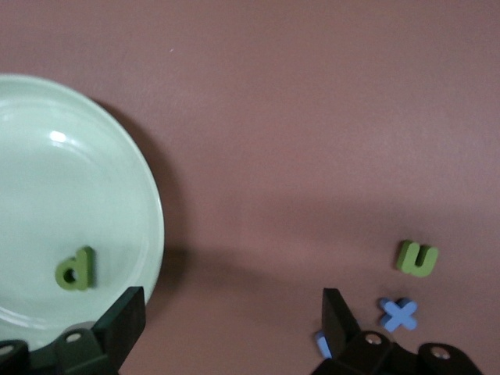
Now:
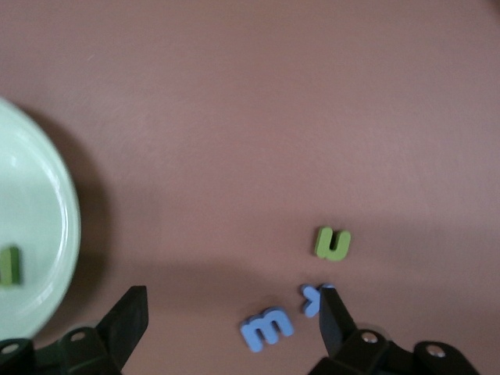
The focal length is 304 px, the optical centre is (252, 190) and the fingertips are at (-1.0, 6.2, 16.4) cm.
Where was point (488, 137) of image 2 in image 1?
out of view
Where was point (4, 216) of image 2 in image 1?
[78, 216]
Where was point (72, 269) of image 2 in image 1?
[157, 270]
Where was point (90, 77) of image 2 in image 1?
[169, 73]
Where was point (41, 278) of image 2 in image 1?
[116, 282]
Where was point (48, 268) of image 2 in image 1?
[122, 272]
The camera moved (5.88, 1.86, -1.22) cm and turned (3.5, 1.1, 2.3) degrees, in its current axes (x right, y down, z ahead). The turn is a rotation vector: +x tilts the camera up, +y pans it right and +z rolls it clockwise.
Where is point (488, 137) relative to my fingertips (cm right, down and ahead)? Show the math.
Match in image 1: out of view, so can't triangulate
Depth by eye ≈ 23.8 cm
Right of the camera ≈ 18.7 cm
Down from the camera ≈ -4.2 cm
From the fingertips = (right, down, depth) - fingertips = (18.7, -4.2, 23.8) - (-1.0, 6.2, 16.4) = (19.7, -10.4, 7.4) cm
Between the fingers? no
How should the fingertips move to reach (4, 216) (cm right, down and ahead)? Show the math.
Match in image 1: (78, 216)
Lens distortion: small
Without the rotation = (78, 216) rotated by (-3.5, -1.1, -2.3) degrees = (70, 242)
Disparity in x = 70 - 4 = 66 px
Pixels from centre = 70 - 252 = -182 px
Depth = (focal length * move right - pixels from centre * move ahead) / disparity = (304 * 5.88 - (-182) * (-1.22)) / 66 = (1787.52 - 222.04) / 66 = 1565.48 / 66 = 23.7 cm
Right of the camera ≈ -19.6 cm
Down from the camera ≈ 2.1 cm
From the fingertips = (right, down, depth) - fingertips = (-19.6, 2.1, 23.7) - (-1.0, 6.2, 16.4) = (-18.6, -4.1, 7.3) cm
Between the fingers? no
